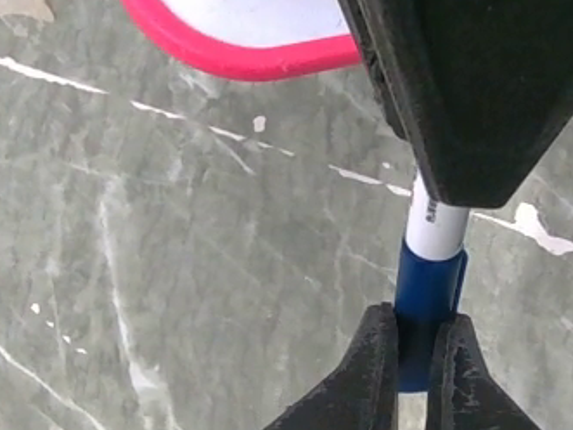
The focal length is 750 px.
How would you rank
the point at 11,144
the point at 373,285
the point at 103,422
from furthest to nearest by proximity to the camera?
the point at 11,144 > the point at 103,422 > the point at 373,285

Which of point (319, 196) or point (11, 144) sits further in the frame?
point (11, 144)

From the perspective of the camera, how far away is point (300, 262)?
32.7cm

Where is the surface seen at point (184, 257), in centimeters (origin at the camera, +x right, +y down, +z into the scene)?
(-4.2, 1.9, 34.4)

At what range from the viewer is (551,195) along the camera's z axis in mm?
299

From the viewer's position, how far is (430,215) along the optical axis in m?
0.127

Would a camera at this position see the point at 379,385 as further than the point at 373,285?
No

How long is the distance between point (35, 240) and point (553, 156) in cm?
23.3

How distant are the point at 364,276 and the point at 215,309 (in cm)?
6.6

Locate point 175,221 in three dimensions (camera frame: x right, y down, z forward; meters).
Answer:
(-0.046, 0.003, 0.348)

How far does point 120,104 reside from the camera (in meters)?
0.367

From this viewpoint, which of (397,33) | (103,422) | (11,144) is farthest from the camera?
(11,144)

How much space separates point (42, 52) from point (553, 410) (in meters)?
0.283

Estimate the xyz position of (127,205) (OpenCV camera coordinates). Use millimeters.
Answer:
(-68, -4, 357)

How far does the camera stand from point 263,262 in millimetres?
332

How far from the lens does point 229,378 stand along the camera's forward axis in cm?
32.8

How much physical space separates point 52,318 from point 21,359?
2.2cm

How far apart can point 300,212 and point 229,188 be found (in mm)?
34

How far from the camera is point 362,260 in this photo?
1.046ft

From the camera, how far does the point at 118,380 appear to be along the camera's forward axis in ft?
1.125

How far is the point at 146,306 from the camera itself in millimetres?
345

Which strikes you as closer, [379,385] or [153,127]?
[379,385]

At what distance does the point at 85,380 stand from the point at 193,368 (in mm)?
48
